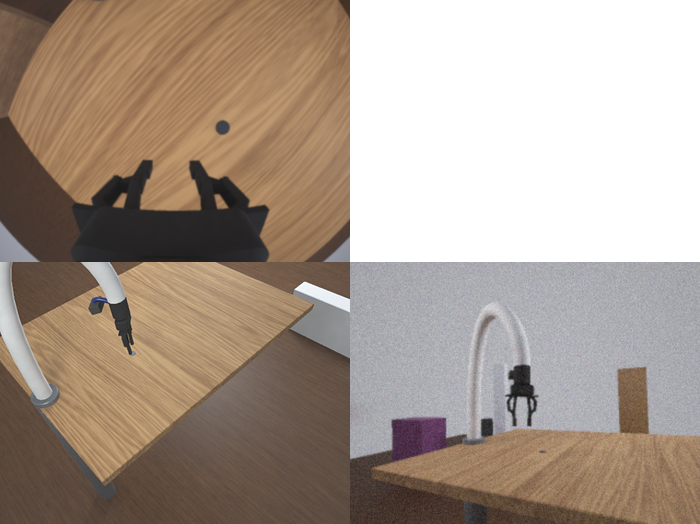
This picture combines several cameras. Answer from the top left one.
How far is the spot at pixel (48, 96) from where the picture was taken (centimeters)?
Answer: 23.9 centimeters
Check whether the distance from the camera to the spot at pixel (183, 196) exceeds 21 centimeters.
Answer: Yep
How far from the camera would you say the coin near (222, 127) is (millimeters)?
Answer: 241 millimeters
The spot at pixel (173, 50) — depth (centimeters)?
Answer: 22.0 centimeters
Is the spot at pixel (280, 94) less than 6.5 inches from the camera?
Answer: Nope
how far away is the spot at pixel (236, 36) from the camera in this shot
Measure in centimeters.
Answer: 21.0 centimeters
